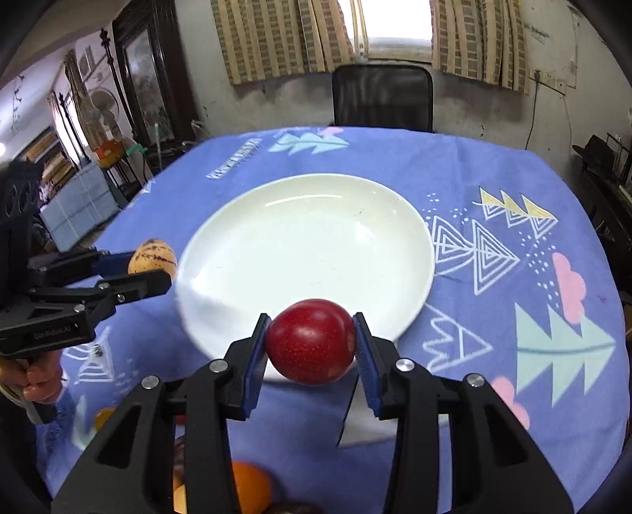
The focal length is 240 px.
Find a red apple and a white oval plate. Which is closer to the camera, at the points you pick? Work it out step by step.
Red apple: pixel (310, 339), depth ≈ 9.0 cm
White oval plate: pixel (343, 240), depth ≈ 26.3 cm
Depths: 9.0 < 26.3
Closer: red apple
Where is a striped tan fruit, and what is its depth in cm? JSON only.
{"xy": [154, 254], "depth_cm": 14.5}
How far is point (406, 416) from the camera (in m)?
0.052
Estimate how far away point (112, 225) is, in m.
0.394
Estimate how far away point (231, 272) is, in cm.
25.5
